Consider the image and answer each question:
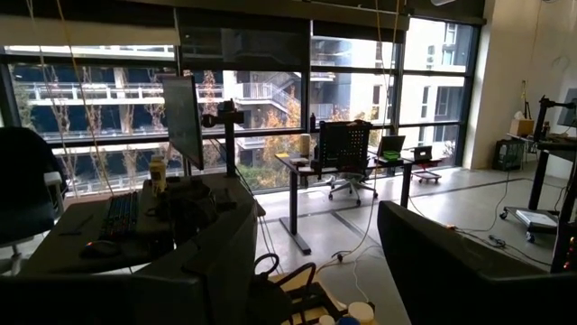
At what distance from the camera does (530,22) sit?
15.090 ft

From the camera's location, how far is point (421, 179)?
4665mm

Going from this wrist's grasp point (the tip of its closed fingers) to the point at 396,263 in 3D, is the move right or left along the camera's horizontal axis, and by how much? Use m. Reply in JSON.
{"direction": "right", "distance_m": 0.021}

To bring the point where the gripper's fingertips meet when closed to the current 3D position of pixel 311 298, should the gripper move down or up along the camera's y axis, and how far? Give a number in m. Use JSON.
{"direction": "down", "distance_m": 0.378}

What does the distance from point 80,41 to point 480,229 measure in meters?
4.599

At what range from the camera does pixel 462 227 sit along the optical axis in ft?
10.290

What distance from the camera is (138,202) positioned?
4.382ft

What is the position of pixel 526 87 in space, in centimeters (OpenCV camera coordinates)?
(391.8, -126.9, 485.3)

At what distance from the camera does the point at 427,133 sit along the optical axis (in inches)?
195.24

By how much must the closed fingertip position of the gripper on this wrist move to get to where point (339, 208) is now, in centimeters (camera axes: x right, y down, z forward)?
(55.0, 55.4, 349.9)

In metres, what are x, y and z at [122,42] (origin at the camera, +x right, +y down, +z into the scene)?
(-1.830, -1.271, 3.068)

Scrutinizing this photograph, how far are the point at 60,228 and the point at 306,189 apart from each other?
3302 mm

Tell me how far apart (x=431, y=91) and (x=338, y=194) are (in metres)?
2.405

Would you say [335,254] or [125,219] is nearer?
[125,219]

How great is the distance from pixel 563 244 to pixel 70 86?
15.821ft

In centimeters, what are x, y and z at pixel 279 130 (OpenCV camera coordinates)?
(-20.3, -43.2, 393.1)

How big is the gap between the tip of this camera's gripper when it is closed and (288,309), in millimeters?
368

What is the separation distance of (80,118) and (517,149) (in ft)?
21.267

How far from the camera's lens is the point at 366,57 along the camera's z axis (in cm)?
417.4

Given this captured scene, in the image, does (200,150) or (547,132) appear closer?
(200,150)

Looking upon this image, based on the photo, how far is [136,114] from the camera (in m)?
3.346

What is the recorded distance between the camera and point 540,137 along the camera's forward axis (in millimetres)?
2963

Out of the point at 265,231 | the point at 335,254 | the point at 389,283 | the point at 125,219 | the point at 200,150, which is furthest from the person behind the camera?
the point at 265,231

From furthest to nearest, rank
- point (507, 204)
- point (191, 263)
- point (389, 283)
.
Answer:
point (507, 204) → point (389, 283) → point (191, 263)

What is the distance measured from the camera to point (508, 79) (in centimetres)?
477.1

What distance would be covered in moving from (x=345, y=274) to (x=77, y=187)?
122.73 inches
